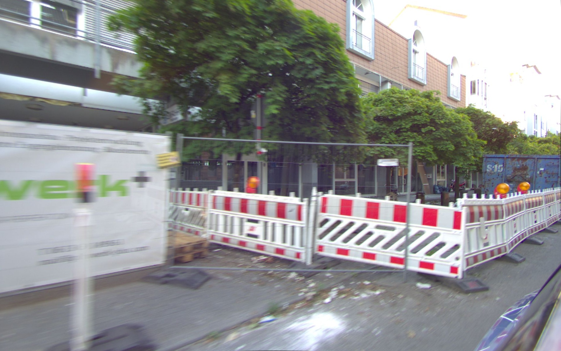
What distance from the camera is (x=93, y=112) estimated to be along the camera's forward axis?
10.7m

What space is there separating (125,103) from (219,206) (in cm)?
673

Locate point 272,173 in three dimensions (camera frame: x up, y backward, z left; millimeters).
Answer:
(-61, -14291, 226)

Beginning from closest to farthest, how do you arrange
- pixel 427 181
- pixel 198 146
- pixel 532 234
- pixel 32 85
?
pixel 198 146 → pixel 532 234 → pixel 32 85 → pixel 427 181

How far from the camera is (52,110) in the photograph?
10321 mm

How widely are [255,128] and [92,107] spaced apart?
6678mm

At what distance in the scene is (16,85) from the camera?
8.18 meters

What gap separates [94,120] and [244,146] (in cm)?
937

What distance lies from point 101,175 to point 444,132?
9498mm

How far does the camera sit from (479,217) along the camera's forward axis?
461 centimetres

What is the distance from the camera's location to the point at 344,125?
22.6ft

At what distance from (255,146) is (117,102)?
630 centimetres

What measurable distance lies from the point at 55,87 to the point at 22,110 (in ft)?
8.91

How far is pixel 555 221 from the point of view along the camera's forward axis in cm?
878

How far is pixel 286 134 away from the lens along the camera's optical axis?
6608 mm

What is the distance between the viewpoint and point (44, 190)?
318 centimetres

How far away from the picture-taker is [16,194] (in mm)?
3058

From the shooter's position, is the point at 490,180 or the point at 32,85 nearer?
the point at 32,85

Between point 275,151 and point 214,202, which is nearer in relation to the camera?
point 214,202

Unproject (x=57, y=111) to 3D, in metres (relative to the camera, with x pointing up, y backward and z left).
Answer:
(2.10, -10.43, 7.88)

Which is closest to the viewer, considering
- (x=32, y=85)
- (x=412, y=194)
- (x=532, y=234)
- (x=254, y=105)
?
(x=254, y=105)

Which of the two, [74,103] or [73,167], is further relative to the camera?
[74,103]

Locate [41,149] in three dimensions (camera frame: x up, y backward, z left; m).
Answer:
(0.24, -3.16, 2.56)
